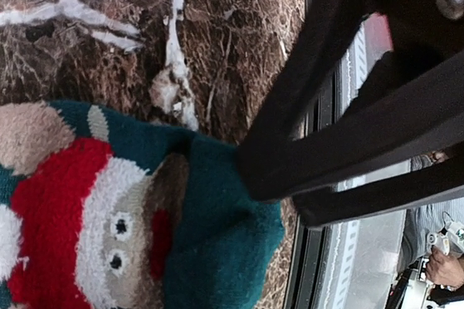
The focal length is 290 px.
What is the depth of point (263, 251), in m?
0.075
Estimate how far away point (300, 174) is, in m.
0.061
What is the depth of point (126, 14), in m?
0.078
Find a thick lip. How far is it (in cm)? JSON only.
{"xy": [162, 221], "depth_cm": 8.6}
